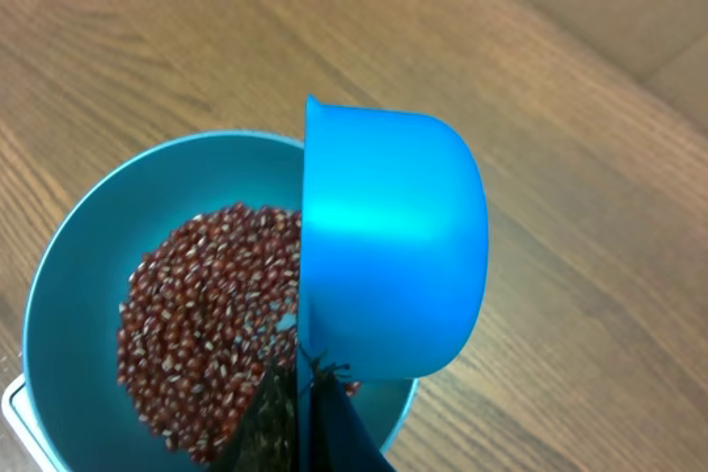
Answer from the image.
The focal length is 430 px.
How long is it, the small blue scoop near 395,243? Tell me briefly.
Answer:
The object referred to as the small blue scoop near 395,243 is roughly 7.1cm long.
